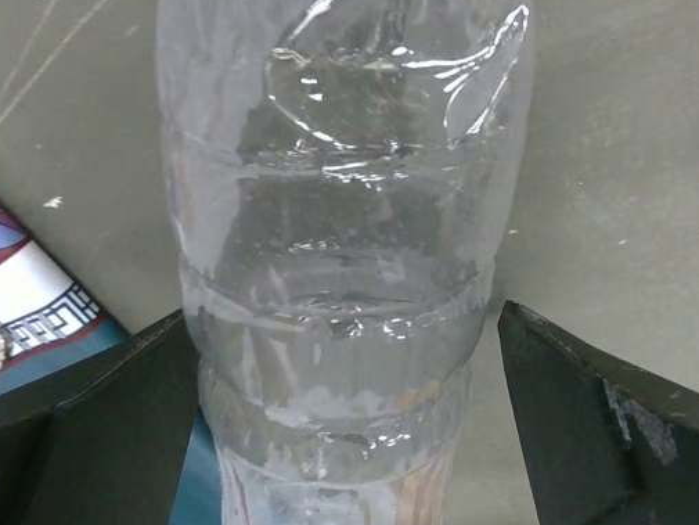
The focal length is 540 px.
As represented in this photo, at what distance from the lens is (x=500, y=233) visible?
14.1cm

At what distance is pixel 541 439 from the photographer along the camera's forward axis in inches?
4.56

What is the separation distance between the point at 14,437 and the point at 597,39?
126mm

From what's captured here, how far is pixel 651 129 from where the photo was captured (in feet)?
0.40

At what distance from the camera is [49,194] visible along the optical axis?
15.3 cm

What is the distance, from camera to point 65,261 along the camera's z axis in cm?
16.6

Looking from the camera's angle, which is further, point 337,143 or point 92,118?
point 92,118

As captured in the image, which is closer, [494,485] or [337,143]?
[337,143]

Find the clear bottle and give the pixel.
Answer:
(342, 194)

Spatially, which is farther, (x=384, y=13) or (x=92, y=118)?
(x=92, y=118)

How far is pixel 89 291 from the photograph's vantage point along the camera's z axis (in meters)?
0.17

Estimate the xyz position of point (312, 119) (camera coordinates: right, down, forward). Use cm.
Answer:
(-0.8, -3.1, 11.7)

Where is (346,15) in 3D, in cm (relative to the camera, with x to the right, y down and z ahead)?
(-0.1, -5.1, 11.0)

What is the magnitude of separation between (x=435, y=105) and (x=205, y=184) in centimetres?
5.5

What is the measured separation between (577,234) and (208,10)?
0.341ft

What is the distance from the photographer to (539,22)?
4.46 inches

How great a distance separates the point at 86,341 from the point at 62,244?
0.108ft

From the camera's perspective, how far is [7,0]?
125mm
